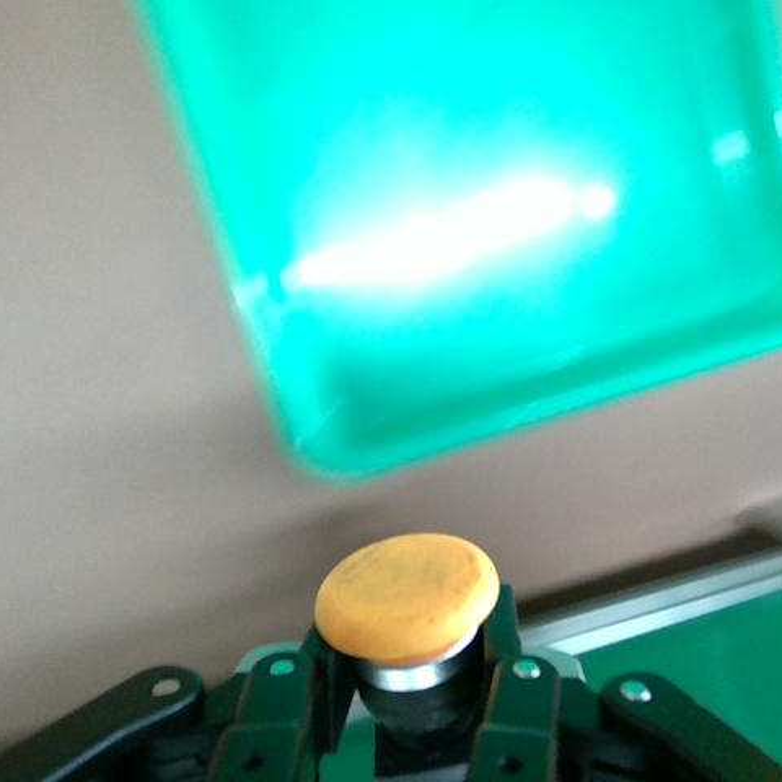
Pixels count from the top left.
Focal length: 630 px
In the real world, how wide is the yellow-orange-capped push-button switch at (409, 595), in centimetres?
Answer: 3.8 centimetres.
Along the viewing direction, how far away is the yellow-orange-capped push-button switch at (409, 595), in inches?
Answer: 5.1 inches.
